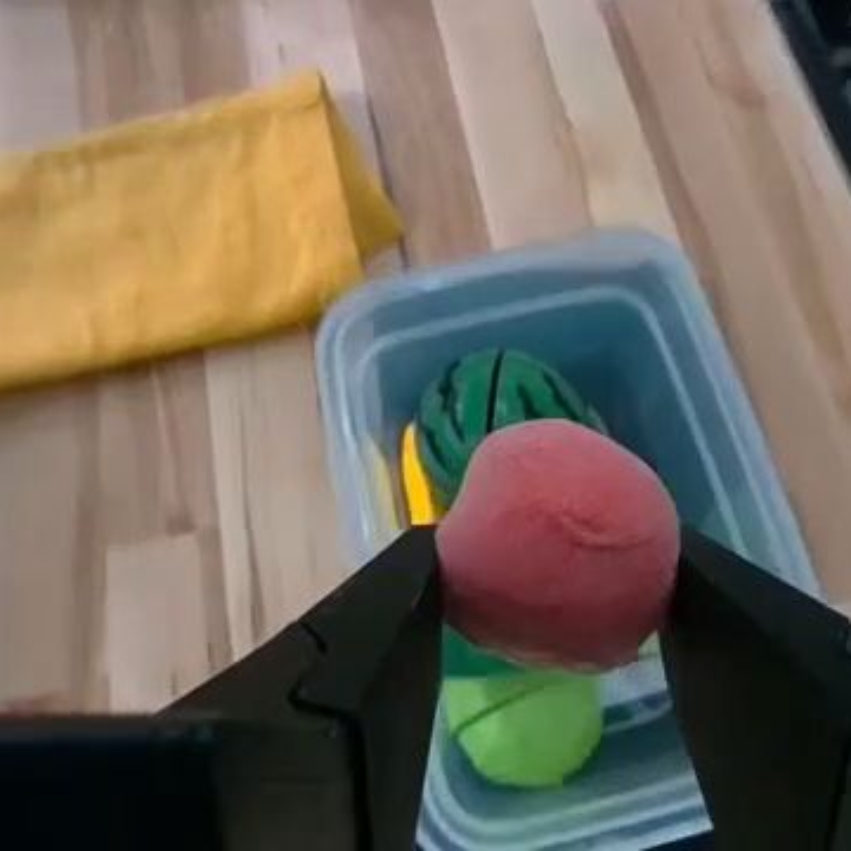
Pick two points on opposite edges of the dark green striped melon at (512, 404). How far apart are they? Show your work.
Real size ≈ 5.5 cm
Edges: (419, 450), (564, 379)
Apparent size = sqrt((564 - 419)^2 + (450 - 379)^2) = 161 px
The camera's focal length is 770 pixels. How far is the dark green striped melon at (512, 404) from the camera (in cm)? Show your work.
Distance from the camera = focal length * real size / apparent size = 770 * 5.5 / 161 = 26.3 cm
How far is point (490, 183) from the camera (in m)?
0.367
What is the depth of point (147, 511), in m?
0.302
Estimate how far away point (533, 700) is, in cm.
24.4
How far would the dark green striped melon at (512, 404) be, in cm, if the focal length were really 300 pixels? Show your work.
Distance from the camera = focal length * real size / apparent size = 300 * 5.5 / 161 = 10.2 cm
